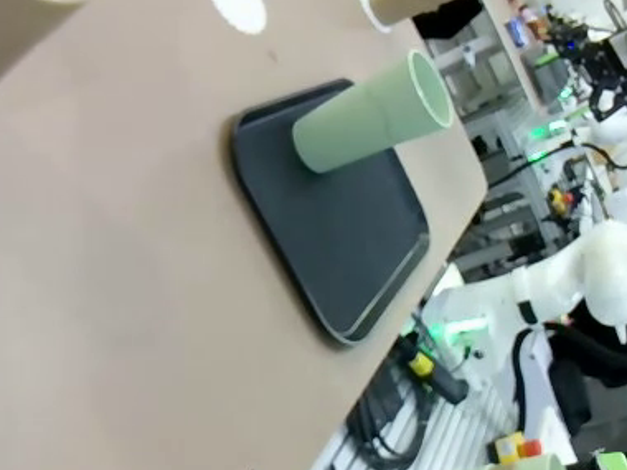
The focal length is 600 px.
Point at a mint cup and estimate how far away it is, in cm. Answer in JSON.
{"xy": [401, 104], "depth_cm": 56.8}
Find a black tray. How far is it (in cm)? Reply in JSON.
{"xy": [347, 228], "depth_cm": 68.2}
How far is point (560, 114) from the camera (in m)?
2.68
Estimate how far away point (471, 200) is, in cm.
108.8
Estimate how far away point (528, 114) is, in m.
2.71
